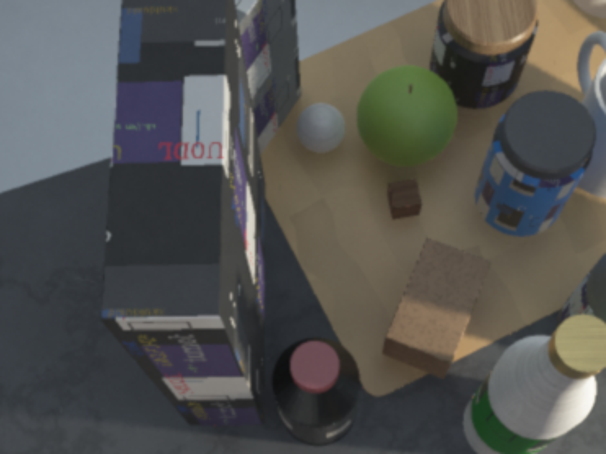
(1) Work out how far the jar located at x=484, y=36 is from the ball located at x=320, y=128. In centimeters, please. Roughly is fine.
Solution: 14 centimetres.
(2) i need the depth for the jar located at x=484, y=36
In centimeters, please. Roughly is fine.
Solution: 69 centimetres.
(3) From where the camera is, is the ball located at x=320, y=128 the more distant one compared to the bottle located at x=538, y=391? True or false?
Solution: True.
